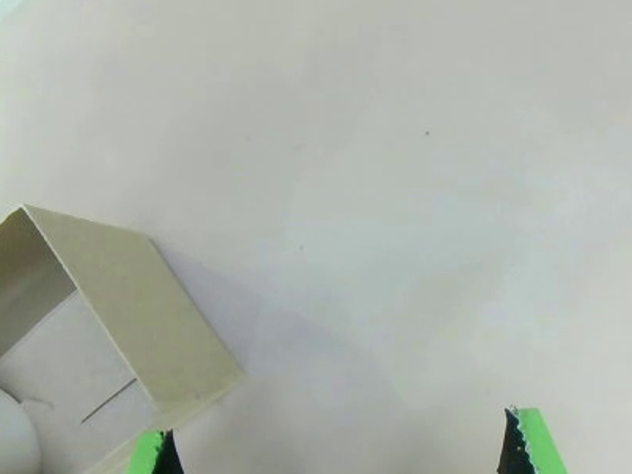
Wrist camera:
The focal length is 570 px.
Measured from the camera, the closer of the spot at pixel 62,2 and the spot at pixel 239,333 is the spot at pixel 239,333.
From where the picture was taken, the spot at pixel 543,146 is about 24 cm away.
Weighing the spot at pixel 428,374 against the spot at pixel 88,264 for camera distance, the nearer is the spot at pixel 88,264.
